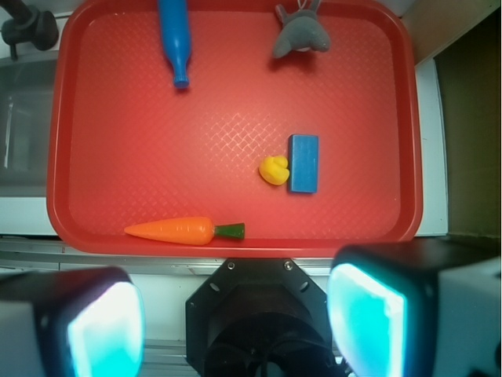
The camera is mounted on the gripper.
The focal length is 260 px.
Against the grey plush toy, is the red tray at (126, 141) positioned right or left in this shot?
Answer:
left
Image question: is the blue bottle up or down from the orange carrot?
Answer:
up
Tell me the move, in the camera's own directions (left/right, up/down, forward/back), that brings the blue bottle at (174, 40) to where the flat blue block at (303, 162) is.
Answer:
right: 13.5 cm, down: 12.8 cm, forward: 0.7 cm
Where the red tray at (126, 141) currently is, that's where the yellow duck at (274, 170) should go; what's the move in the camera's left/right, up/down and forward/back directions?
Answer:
left: 15.9 cm, up: 3.3 cm, forward: 2.0 cm
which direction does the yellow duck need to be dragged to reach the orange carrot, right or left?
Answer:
left
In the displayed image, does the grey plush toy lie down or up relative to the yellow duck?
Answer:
up
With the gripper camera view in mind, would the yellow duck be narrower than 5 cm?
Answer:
yes
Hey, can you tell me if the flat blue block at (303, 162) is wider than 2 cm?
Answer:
yes
